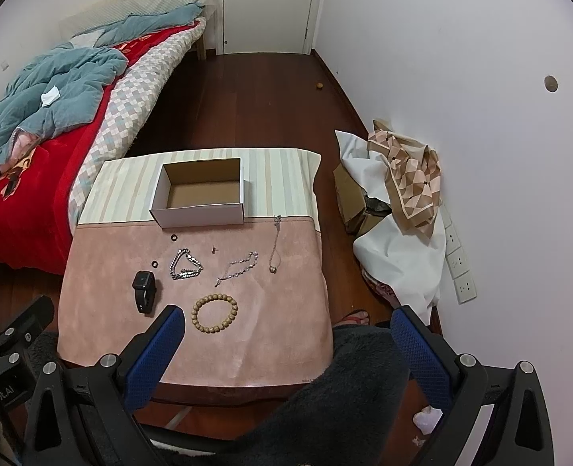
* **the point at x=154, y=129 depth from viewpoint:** 126 centimetres
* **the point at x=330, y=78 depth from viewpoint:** 169 centimetres
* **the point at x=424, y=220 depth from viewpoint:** 74 centimetres
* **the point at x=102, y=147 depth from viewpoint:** 55 centimetres
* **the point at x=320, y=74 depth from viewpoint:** 179 centimetres
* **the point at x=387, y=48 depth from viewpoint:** 88 centimetres
